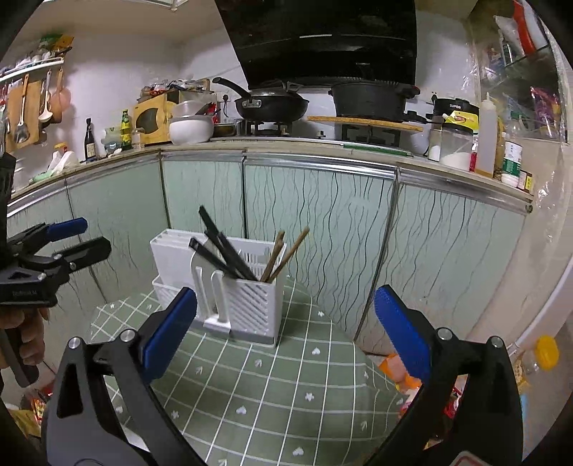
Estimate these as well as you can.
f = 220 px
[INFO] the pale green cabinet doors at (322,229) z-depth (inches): 24.8
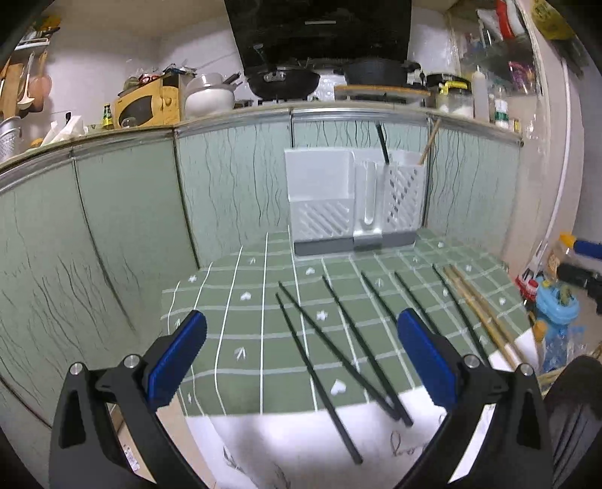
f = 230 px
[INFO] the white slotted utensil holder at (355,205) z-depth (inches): 14.5
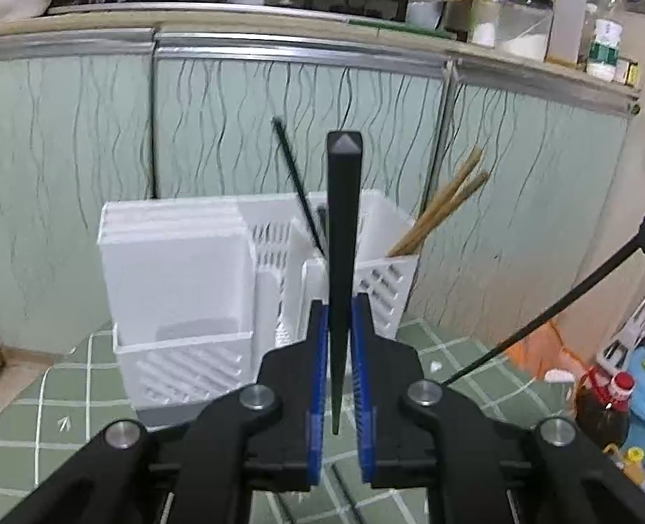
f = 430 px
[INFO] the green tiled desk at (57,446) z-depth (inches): 11.8
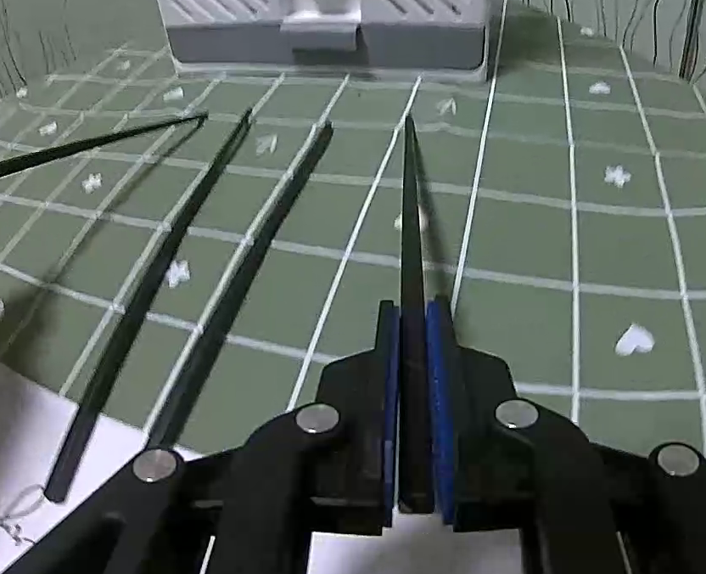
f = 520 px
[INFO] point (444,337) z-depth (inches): 4.2
